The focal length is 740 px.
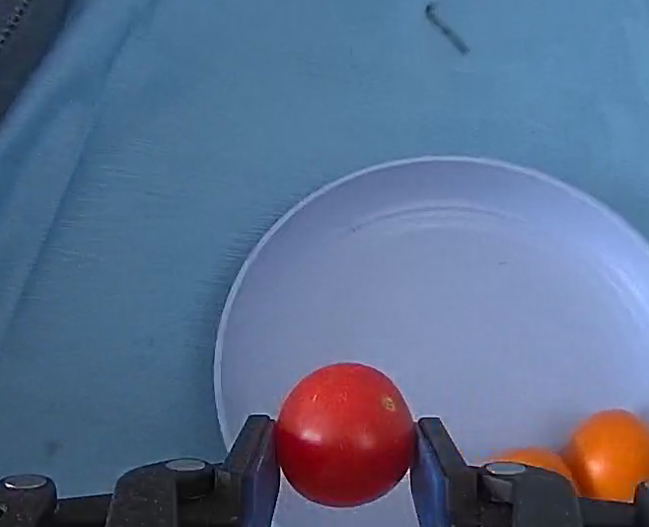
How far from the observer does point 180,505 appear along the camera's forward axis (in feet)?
0.331

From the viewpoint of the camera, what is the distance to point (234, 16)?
1.284 feet

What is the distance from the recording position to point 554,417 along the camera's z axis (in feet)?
0.898

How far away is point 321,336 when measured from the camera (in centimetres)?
28.8

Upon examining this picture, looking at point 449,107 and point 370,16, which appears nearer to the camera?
point 449,107

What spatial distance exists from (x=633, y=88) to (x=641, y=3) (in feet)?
0.268

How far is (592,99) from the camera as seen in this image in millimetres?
373

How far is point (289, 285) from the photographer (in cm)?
29.2

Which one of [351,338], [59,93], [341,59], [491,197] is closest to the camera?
[351,338]

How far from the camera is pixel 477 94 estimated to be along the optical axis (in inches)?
14.61

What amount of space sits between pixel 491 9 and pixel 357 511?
294 mm

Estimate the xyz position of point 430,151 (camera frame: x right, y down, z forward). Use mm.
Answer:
(51, -54, 350)

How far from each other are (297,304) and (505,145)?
0.141 meters

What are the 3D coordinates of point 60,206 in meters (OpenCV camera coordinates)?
(-0.123, -0.026, 0.326)

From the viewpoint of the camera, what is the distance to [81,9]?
1.242 ft

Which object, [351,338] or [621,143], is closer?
[351,338]

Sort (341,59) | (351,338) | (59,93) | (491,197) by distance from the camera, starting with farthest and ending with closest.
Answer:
(341,59)
(59,93)
(491,197)
(351,338)

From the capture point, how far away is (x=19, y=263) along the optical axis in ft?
1.012

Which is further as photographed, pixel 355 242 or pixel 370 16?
pixel 370 16

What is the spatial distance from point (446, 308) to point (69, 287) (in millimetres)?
161

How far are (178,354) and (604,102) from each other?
0.847 feet

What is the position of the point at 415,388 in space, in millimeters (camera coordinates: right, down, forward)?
(35, 48, 281)
